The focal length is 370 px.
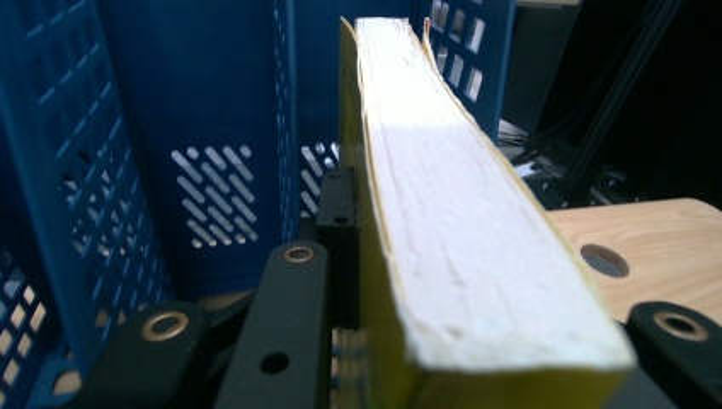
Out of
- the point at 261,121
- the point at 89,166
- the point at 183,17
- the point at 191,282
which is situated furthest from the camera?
the point at 191,282

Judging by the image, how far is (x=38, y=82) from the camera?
120mm

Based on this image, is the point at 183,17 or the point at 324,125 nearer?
the point at 183,17

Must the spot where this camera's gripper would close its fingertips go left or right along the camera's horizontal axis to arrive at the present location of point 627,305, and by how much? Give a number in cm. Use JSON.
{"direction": "right", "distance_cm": 24.5}

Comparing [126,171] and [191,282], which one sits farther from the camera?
[191,282]

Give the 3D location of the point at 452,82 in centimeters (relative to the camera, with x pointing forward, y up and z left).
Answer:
(18.0, 6.0, -4.4)

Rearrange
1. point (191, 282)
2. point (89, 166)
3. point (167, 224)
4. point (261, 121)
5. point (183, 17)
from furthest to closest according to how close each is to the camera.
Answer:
point (191, 282) → point (167, 224) → point (261, 121) → point (183, 17) → point (89, 166)

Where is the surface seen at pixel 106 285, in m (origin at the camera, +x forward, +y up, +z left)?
(0.162, -0.036, 0.113)

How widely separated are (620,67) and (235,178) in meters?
1.538

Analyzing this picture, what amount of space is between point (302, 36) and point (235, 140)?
0.252ft

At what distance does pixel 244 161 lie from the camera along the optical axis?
248 millimetres

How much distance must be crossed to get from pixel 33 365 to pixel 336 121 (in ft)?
0.831

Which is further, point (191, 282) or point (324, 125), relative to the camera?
point (191, 282)

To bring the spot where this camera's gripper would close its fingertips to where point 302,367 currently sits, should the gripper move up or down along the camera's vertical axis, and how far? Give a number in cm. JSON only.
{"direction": "down", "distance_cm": 2.2}

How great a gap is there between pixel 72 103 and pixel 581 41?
1.686 meters

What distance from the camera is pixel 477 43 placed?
15.8 cm

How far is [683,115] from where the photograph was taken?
122.1cm

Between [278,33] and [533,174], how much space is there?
1723 millimetres

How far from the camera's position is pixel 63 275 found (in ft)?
0.416

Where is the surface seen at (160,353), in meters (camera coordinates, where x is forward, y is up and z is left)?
(0.058, -0.024, 0.032)

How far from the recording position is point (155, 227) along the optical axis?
0.800ft

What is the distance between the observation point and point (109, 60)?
0.183 m

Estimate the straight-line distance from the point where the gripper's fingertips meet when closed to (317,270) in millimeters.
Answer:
41

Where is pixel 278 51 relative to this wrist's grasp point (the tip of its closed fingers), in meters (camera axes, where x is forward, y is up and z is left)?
(0.064, 0.074, 0.049)

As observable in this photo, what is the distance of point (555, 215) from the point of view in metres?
0.457

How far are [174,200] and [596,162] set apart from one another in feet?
5.237

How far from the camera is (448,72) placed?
0.601 ft
